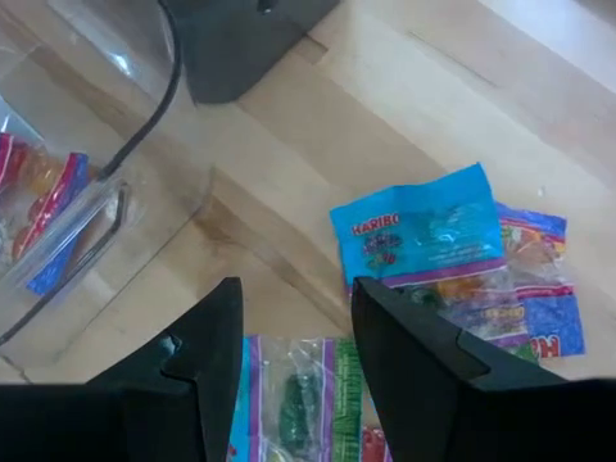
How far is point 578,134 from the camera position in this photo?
22.2 centimetres

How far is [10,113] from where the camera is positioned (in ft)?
0.713

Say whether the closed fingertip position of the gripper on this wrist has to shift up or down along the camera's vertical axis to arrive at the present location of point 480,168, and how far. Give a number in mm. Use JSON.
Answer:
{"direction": "up", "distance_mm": 44}

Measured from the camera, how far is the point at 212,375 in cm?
6.4

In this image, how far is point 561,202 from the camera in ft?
0.707

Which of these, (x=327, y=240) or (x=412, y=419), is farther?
(x=327, y=240)

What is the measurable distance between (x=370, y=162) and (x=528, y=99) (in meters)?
0.088

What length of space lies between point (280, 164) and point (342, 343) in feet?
0.307

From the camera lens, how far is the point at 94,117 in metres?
0.218

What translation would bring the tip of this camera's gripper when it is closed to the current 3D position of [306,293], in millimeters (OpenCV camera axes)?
(-1, 12, 95)

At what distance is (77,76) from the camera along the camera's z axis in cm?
22.2

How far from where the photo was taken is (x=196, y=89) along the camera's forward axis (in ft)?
0.656

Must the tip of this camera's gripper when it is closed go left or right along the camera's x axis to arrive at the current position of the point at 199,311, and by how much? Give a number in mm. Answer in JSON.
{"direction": "left", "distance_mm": 21}

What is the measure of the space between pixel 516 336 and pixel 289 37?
178 millimetres

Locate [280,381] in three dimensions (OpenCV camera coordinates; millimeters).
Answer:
(-13, 70, 194)

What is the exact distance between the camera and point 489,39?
0.754 ft

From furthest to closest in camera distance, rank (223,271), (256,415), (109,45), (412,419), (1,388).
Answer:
(109,45), (223,271), (256,415), (412,419), (1,388)

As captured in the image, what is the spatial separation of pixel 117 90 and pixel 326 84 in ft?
0.377

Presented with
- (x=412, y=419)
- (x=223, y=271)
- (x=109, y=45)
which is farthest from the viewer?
(x=109, y=45)

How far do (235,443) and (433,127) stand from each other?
0.179 m

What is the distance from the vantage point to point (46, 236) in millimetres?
195

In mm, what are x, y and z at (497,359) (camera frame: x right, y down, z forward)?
(29, 20, 68)

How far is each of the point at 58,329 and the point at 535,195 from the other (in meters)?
0.247

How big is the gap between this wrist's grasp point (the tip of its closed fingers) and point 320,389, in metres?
0.098

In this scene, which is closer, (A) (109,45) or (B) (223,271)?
(B) (223,271)

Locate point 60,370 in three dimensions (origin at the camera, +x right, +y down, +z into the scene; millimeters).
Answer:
(-122, 69, 195)
